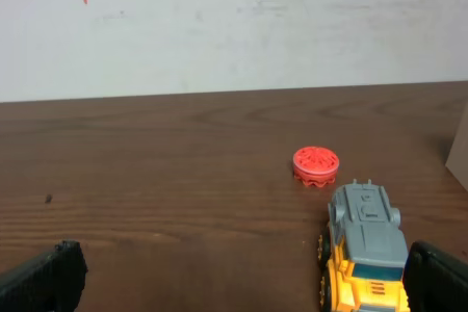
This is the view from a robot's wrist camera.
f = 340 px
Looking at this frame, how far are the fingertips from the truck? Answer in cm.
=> Approx. 15.8 cm
